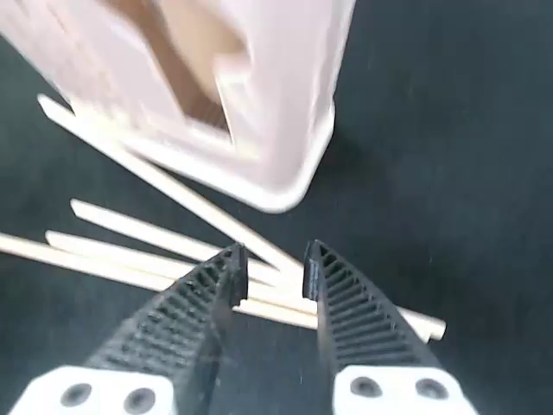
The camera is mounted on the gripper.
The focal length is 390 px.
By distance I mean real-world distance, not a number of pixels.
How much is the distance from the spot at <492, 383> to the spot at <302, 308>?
approx 9.2 centimetres
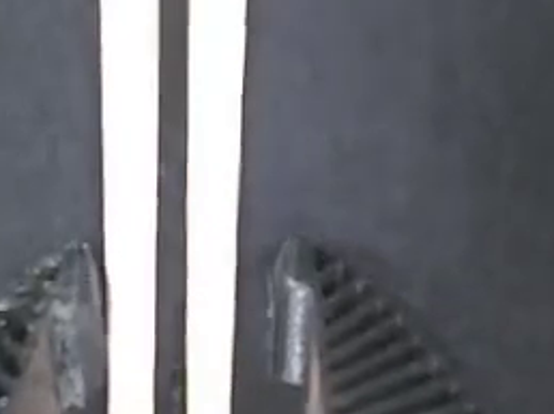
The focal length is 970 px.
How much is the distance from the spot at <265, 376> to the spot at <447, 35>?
approx 5.2 centimetres
